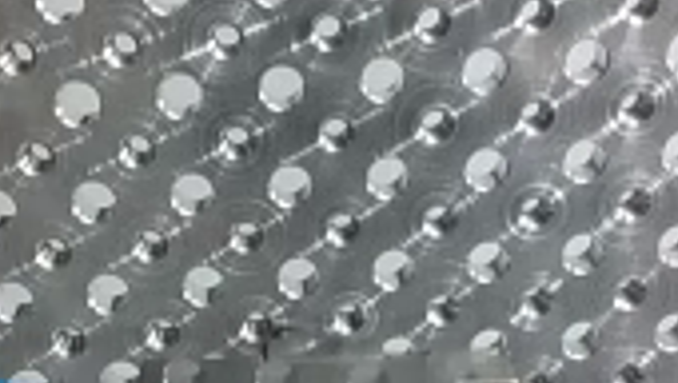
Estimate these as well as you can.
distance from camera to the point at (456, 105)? 23.7 centimetres
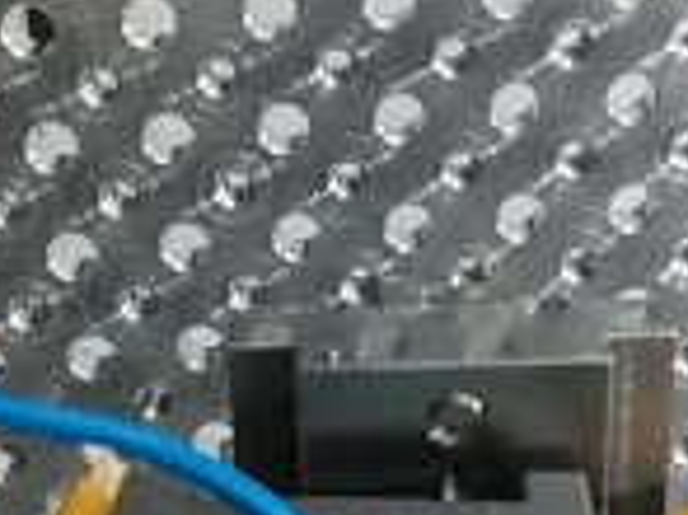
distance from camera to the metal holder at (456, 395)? 11.9 centimetres
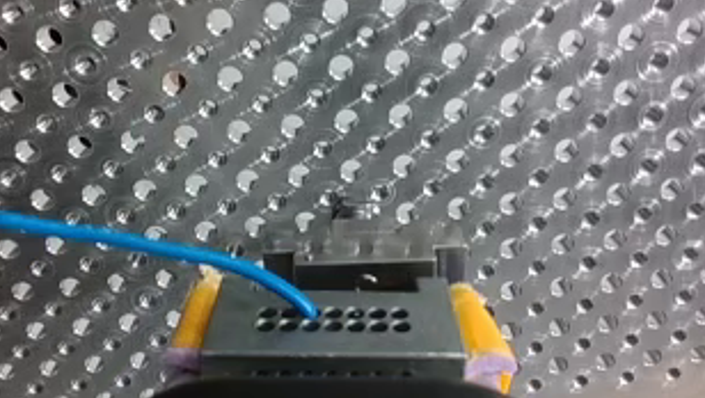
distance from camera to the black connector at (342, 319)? 11.6 centimetres
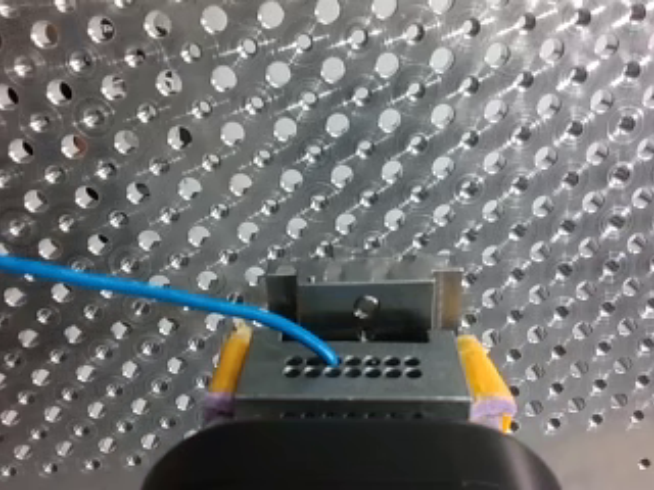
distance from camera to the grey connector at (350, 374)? 11.0 centimetres
